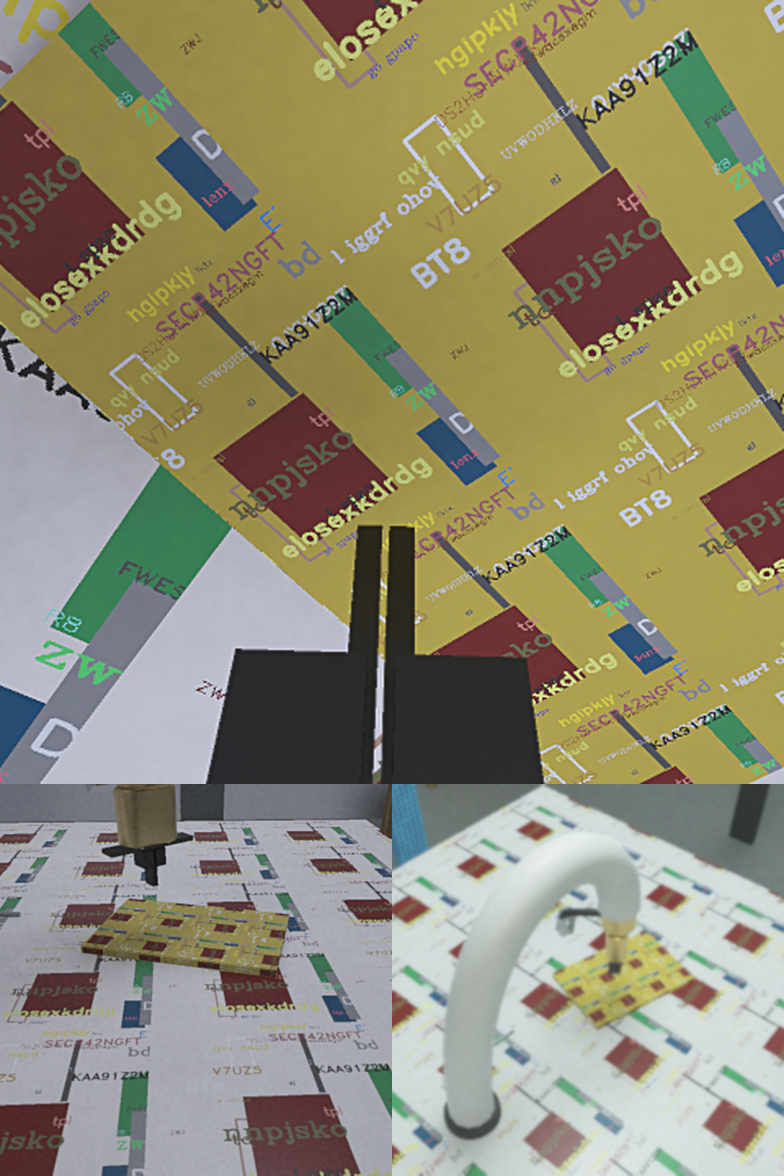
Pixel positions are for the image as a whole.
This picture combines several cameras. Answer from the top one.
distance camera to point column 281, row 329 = 17.6cm
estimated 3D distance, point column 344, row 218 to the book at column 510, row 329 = 3.7cm
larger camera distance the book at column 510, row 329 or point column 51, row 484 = point column 51, row 484
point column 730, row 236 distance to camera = 16.7cm
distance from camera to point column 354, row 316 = 17.5cm
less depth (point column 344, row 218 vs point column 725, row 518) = point column 344, row 218
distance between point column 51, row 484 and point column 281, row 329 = 6.7cm
